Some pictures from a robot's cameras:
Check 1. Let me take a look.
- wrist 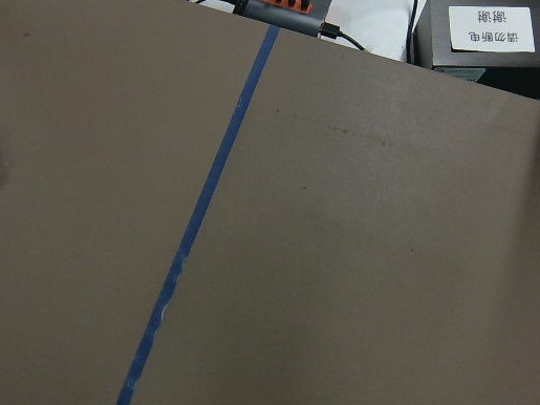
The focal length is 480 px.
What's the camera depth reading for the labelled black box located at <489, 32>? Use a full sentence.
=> The labelled black box located at <489, 32> appears at a camera distance of 463 mm.
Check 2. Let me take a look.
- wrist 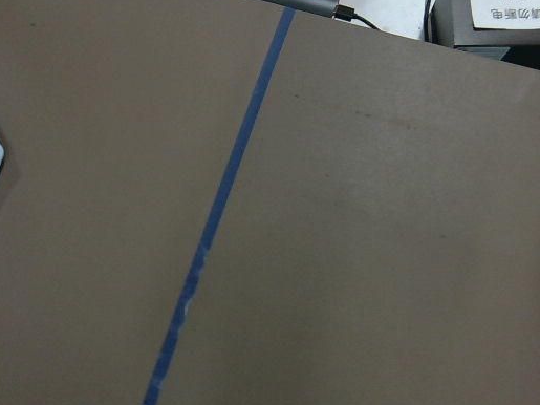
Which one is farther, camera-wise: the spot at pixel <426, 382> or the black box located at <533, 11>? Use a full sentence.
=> Between the spot at pixel <426, 382> and the black box located at <533, 11>, the more distant from the lens is the black box located at <533, 11>.
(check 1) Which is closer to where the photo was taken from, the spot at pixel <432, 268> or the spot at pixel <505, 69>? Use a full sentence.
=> Comparing how far the spot at pixel <432, 268> and the spot at pixel <505, 69> are from the camera, the nearer is the spot at pixel <432, 268>.
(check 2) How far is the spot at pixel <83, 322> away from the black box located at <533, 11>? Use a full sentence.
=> The distance separating the spot at pixel <83, 322> and the black box located at <533, 11> is roughly 478 mm.
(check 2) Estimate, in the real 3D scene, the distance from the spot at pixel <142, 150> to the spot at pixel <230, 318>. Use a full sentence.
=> The segment joining the spot at pixel <142, 150> and the spot at pixel <230, 318> has a length of 155 mm.
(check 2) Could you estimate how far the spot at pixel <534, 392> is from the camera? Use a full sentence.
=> Along the camera's viewing axis, the spot at pixel <534, 392> is 348 mm out.
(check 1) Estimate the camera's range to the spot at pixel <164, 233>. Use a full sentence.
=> The estimated depth of the spot at pixel <164, 233> from the camera is 402 mm.
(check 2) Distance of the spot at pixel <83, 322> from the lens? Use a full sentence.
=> The camera depth at the spot at pixel <83, 322> is 377 mm.
